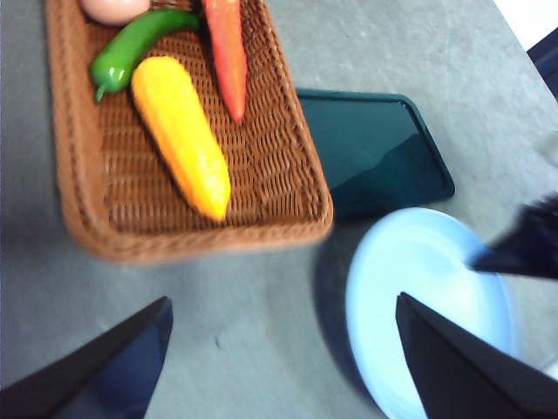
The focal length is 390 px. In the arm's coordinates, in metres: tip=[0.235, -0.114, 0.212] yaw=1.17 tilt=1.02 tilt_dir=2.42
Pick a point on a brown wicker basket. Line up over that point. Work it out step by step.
Brown wicker basket: pixel (125, 209)
Going straight down, the gripper lands at: (159, 397)
Error right in the picture ~ -0.052 m
Error up in the picture ~ 0.122 m
Picture right, in the arm's axes = (cos(yaw), sin(yaw)) = (cos(1.17), sin(1.17)) = (0.390, 0.921)
Picture up, in the arm's axes = (-sin(yaw), cos(yaw)) = (-0.921, 0.390)
Move = error right * picture right + error up * picture up = -0.052 * (0.390, 0.921) + 0.122 * (-0.921, 0.390) = (-0.133, 0.000) m
Target = tip + move = (0.235, -0.114) + (-0.133, 0.000) = (0.102, -0.114) m
Distance to move = sqrt((-0.133)**2 + 0.000**2) = 0.133 m
Lined up before the move (within 0.02 m)? 0.133 >= 0.02, so no
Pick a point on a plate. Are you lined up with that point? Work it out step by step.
Plate: pixel (415, 250)
Going straight down, the gripper lands at: (159, 397)
Error right in the picture ~ 0.244 m
Error up in the picture ~ 0.157 m
Picture right, in the arm's axes = (cos(yaw), sin(yaw)) = (cos(1.17), sin(1.17)) = (0.390, 0.921)
Picture up, in the arm's axes = (-sin(yaw), cos(yaw)) = (-0.921, 0.390)
Move = error right * picture right + error up * picture up = 0.244 * (0.390, 0.921) + 0.157 * (-0.921, 0.390) = (-0.049, 0.286) m
Target = tip + move = (0.235, -0.114) + (-0.049, 0.286) = (0.186, 0.172) m
Distance to move = sqrt((-0.049)**2 + 0.286**2) = 0.290 m
Lined up (within 0.02 m)? 0.290 >= 0.02, so no
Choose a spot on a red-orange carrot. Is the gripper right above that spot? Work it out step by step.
Red-orange carrot: pixel (220, 13)
Going straight down, the gripper lands at: (159, 397)
Error right in the picture ~ -0.015 m (measured parallel to the ground, though from here the point appears right of the landing spot)
Error up in the picture ~ 0.312 m
Picture right, in the arm's axes = (cos(yaw), sin(yaw)) = (cos(1.17), sin(1.17)) = (0.390, 0.921)
Picture up, in the arm's axes = (-sin(yaw), cos(yaw)) = (-0.921, 0.390)
Move = error right * picture right + error up * picture up = -0.015 * (0.390, 0.921) + 0.312 * (-0.921, 0.390) = (-0.293, 0.108) m
Target = tip + move = (0.235, -0.114) + (-0.293, 0.108) = (-0.058, -0.006) m
Distance to move = sqrt((-0.293)**2 + 0.108**2) = 0.312 m
Lined up (within 0.02 m)? 0.312 >= 0.02, so no
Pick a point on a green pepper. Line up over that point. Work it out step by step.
Green pepper: pixel (111, 70)
Going straight down, the gripper lands at: (159, 397)
Error right in the picture ~ -0.086 m
Error up in the picture ~ 0.219 m
Picture right, in the arm's axes = (cos(yaw), sin(yaw)) = (cos(1.17), sin(1.17)) = (0.390, 0.921)
Picture up, in the arm's axes = (-sin(yaw), cos(yaw)) = (-0.921, 0.390)
Move = error right * picture right + error up * picture up = -0.086 * (0.390, 0.921) + 0.219 * (-0.921, 0.390) = (-0.235, 0.006) m
Target = tip + move = (0.235, -0.114) + (-0.235, 0.006) = (0.000, -0.108) m
Distance to move = sqrt((-0.235)**2 + 0.006**2) = 0.235 m
Lined up before the move (within 0.02 m)? 0.235 >= 0.02, so no
